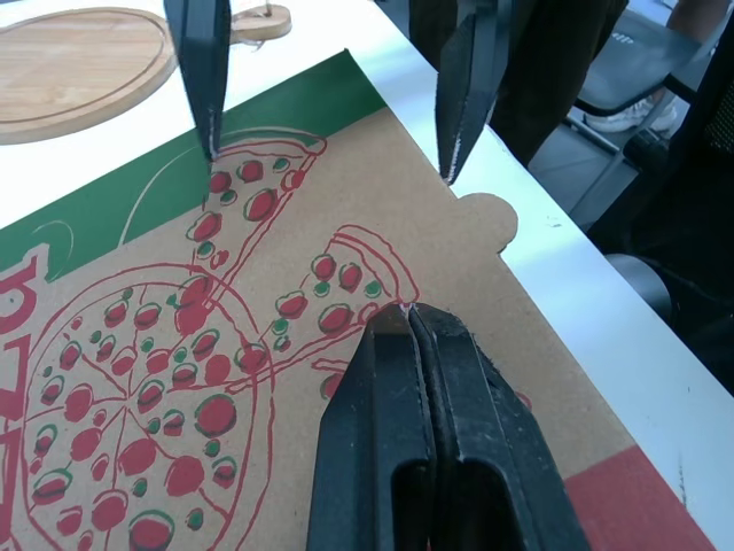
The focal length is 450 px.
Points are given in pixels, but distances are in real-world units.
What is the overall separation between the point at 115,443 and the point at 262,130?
0.112 m

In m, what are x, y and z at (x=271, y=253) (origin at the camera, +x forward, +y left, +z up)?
(0.133, 0.029, 0.007)

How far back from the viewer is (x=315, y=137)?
0.155 meters

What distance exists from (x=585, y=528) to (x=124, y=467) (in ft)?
0.337

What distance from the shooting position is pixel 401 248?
11.9 centimetres

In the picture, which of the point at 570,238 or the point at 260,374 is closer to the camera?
the point at 260,374

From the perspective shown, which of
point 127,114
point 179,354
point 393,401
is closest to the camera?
point 393,401

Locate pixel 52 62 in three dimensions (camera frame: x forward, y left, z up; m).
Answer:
(0.352, 0.251, 0.169)

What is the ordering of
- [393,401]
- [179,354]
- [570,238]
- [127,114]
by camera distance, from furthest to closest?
[127,114]
[570,238]
[179,354]
[393,401]

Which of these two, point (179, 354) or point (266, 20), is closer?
point (179, 354)

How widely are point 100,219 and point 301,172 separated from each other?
81mm

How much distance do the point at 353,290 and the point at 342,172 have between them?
4.4 cm

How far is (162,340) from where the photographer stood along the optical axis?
5.02 inches

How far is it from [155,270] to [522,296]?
111 millimetres

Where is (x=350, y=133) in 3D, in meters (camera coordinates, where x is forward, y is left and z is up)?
(0.150, 0.006, 0.047)

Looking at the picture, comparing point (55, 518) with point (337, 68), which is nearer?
point (55, 518)

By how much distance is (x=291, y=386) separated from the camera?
0.108 m

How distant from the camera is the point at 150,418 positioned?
115mm

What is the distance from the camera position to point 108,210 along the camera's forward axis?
16.8cm

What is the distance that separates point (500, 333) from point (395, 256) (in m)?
0.035

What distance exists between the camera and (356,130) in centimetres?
15.0

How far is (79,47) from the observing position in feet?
1.187

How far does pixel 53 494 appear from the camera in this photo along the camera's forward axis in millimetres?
112
